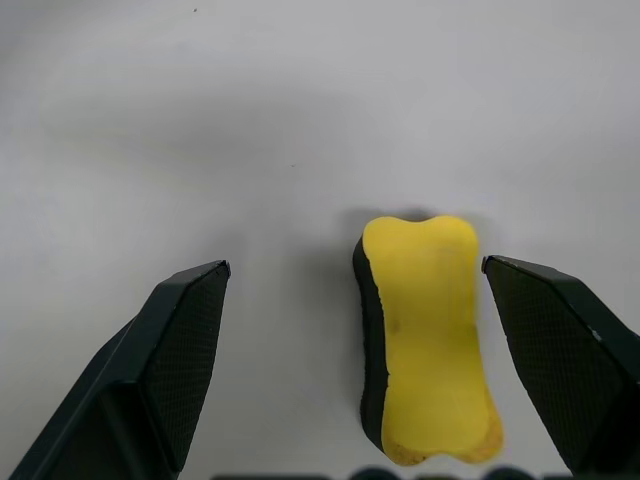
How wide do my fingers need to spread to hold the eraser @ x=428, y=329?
approximately 3.5 centimeters
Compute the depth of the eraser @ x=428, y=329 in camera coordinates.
approximately 11.5 centimeters
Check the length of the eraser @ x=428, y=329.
approximately 6.7 centimeters
